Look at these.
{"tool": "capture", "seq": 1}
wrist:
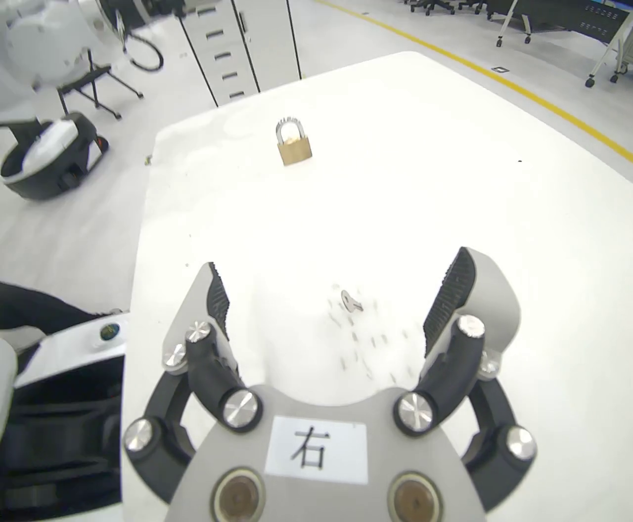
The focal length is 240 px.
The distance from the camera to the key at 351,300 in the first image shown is 21.4 centimeters.
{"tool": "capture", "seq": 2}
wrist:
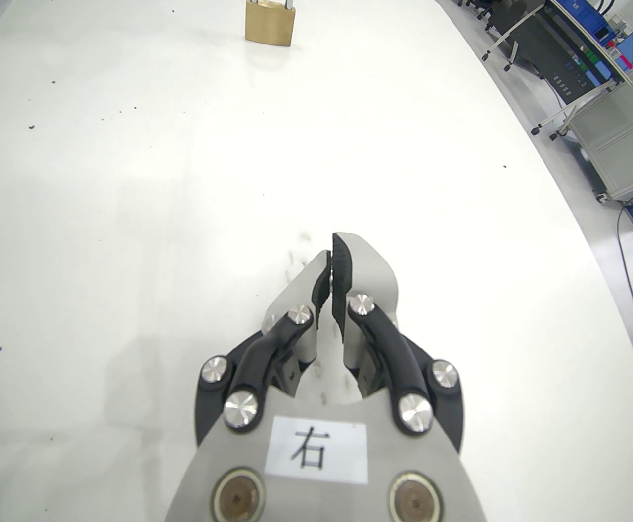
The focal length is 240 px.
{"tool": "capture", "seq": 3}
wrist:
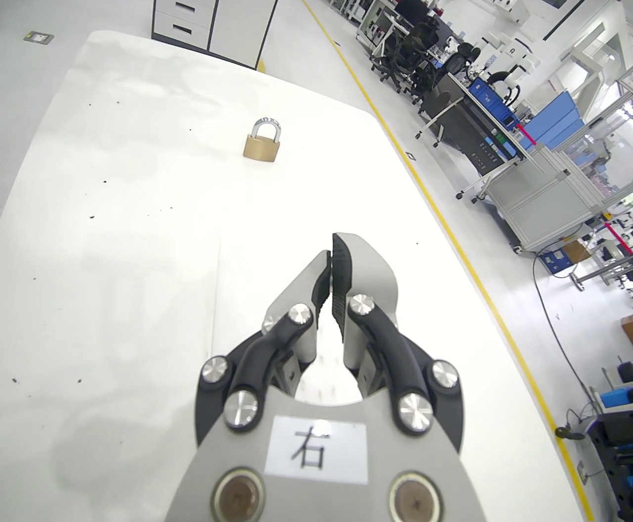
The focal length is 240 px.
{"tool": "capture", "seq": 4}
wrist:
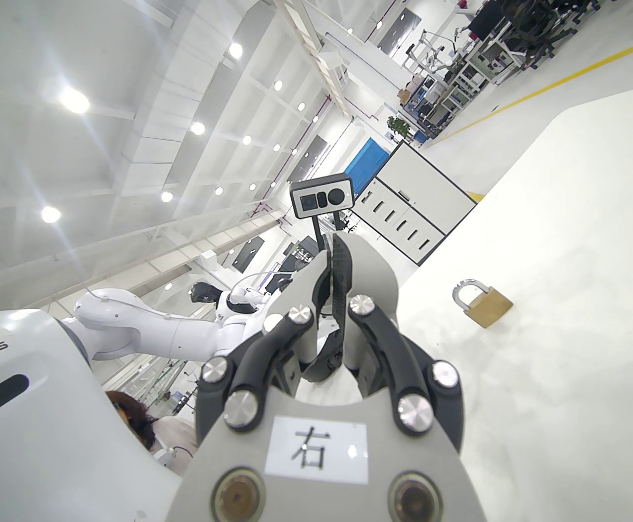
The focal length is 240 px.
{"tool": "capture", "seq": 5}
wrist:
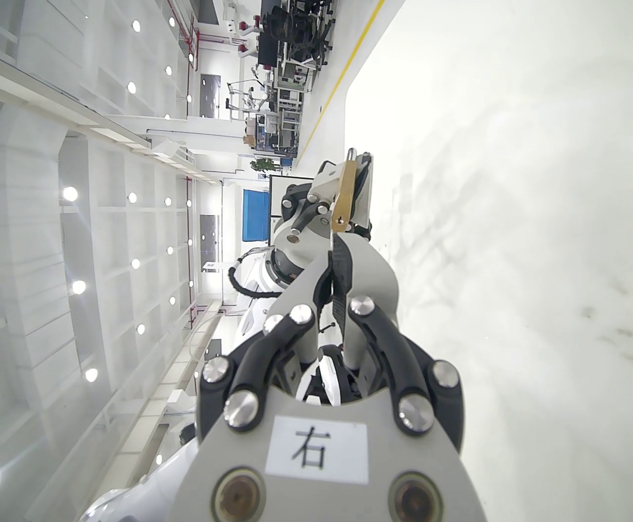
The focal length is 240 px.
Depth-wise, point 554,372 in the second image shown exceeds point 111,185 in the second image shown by 4.7 centimeters.
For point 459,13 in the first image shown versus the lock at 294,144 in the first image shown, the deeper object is point 459,13 in the first image shown.
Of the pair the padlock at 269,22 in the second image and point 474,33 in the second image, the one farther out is point 474,33 in the second image.
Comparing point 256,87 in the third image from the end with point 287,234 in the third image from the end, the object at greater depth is point 256,87 in the third image from the end.
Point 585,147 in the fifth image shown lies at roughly 12.6 centimeters from the camera.
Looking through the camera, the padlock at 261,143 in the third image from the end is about 31.7 centimeters away.
